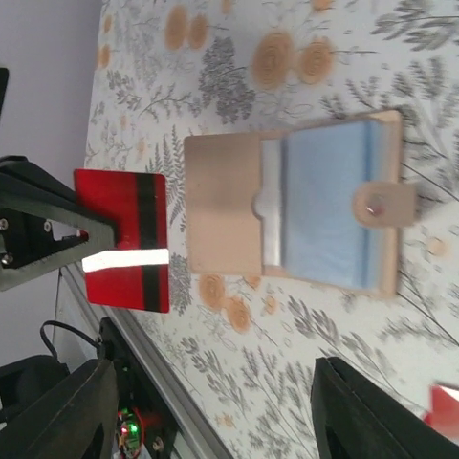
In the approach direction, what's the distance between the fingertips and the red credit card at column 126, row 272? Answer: approx. 133 mm
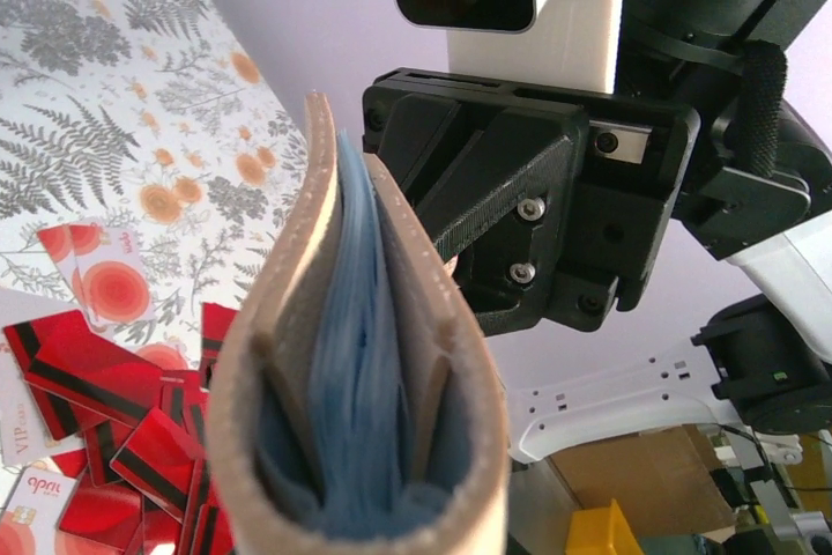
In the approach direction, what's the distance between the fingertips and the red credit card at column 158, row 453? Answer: approx. 208 mm
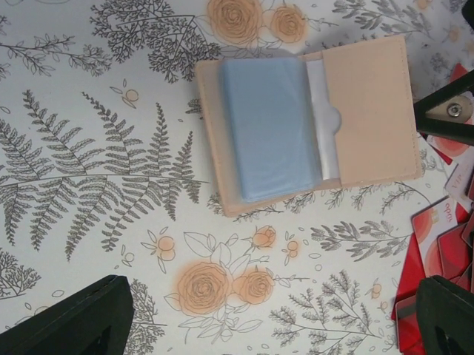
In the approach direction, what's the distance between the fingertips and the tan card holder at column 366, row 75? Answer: approx. 159 mm
